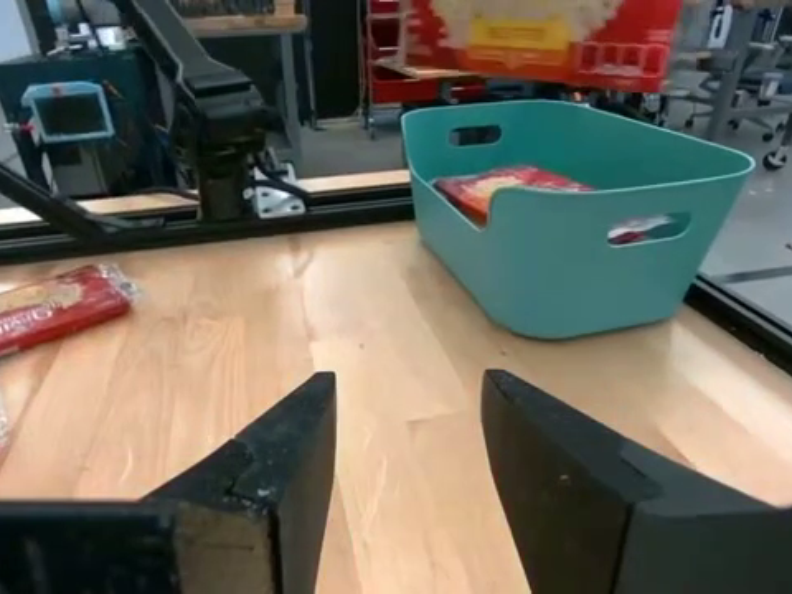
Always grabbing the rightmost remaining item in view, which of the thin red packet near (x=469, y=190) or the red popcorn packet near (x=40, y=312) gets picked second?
the red popcorn packet
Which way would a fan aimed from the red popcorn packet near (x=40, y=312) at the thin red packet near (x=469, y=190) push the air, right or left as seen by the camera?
right
